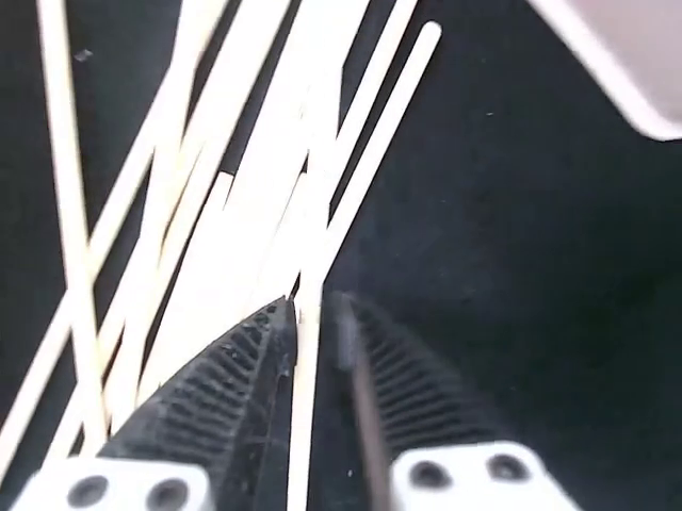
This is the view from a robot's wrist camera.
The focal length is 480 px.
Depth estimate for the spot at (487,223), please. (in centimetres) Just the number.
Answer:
15
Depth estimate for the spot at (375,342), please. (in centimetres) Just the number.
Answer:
11
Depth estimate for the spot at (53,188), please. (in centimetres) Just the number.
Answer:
14
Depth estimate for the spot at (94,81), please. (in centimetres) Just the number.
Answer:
14
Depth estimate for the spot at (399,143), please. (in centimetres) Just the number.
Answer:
15
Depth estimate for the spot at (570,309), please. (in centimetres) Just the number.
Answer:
16
